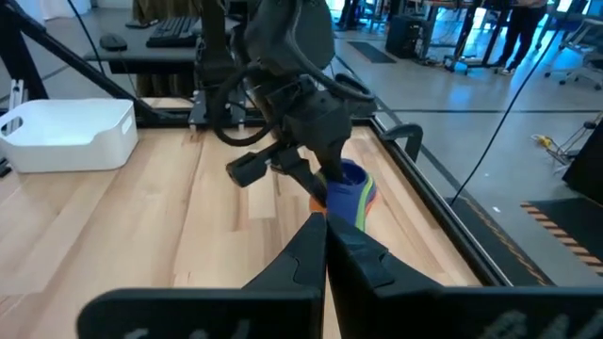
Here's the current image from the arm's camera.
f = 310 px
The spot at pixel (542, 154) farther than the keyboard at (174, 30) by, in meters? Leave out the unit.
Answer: 1.33
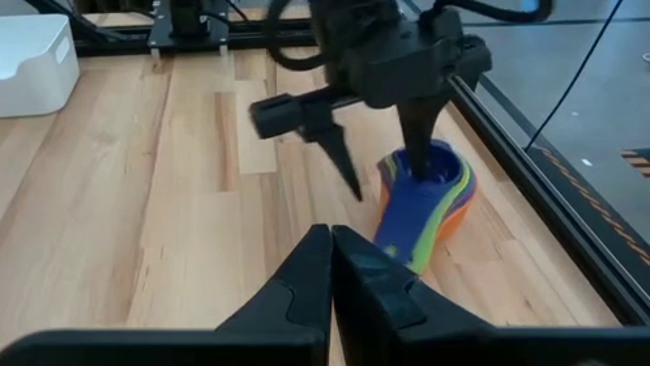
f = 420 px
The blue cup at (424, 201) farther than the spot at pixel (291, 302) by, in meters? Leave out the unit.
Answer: 0.27
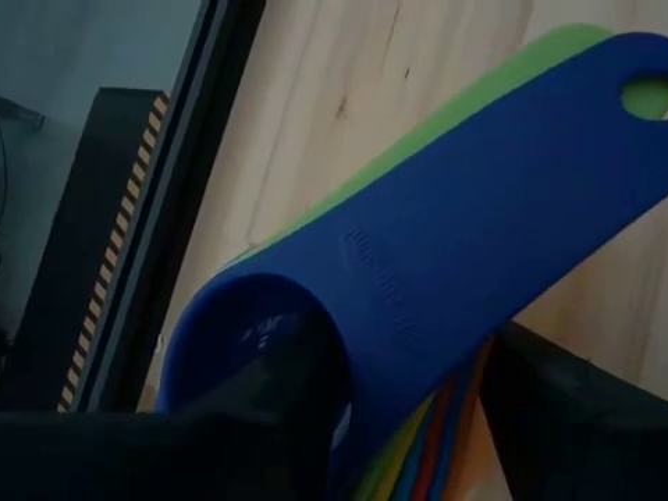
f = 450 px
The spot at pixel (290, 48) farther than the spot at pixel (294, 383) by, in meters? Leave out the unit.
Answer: 0.13
